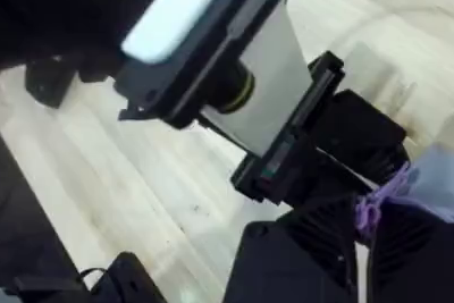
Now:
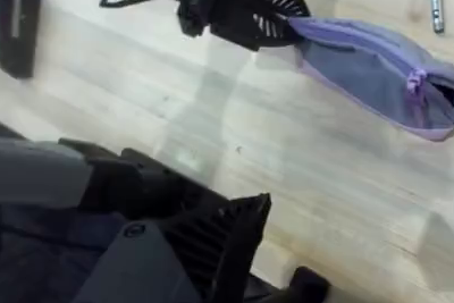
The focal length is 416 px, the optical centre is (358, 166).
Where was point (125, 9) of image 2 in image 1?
hidden
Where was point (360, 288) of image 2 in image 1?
out of view
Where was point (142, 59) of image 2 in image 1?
[185, 143]
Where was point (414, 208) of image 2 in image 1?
out of view
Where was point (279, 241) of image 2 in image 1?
out of view
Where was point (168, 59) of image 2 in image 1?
[216, 158]
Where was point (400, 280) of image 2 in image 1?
out of view
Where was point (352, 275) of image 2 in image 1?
out of view
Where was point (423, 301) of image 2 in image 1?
out of view
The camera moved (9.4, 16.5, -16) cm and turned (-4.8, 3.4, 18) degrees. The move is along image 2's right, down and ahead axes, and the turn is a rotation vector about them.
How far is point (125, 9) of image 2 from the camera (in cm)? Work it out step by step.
Match in image 1: hidden, so can't triangulate
Depth by eye ≈ 65.0 cm
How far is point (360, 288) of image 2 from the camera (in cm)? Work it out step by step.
Match in image 1: out of view, so can't triangulate
Depth by eye ≈ 48.2 cm
